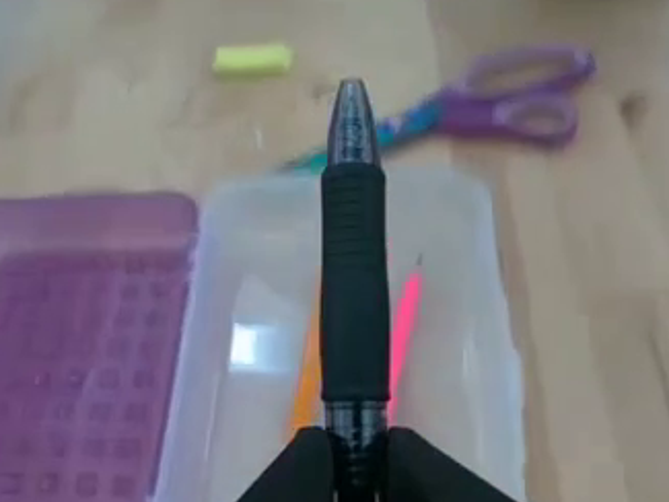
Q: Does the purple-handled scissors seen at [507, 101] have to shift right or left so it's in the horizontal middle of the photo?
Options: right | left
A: left
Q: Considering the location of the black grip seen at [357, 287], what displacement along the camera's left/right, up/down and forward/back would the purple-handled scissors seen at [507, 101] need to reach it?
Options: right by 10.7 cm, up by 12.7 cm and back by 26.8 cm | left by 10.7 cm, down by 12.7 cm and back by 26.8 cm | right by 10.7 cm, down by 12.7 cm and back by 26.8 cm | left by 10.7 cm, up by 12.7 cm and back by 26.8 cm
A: left by 10.7 cm, down by 12.7 cm and back by 26.8 cm
